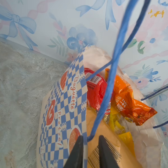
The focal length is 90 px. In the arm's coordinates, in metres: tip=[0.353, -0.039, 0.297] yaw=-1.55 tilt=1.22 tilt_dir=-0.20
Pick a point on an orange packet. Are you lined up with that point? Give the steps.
Orange packet: pixel (131, 104)
Where the gripper would land if it went straight down: (89, 139)
Offset right in the picture ≈ 0.124 m
Offset up in the picture ≈ 0.085 m
Picture right, in the arm's axes = (cos(yaw), sin(yaw)) = (cos(-1.55), sin(-1.55)) = (0.021, -1.000)
Picture up, in the arm's axes = (-sin(yaw), cos(yaw)) = (1.000, 0.021)
Move = offset right · picture right + offset up · picture up = 0.124 · (0.021, -1.000) + 0.085 · (1.000, 0.021) = (0.088, -0.122) m
Goal = tip + move = (0.353, -0.039) + (0.088, -0.122) = (0.441, -0.161) m
Length of the move = √(0.088² + (-0.122)²) = 0.150 m
Lined up (within 0.02 m)? 0.150 ≥ 0.02, so no
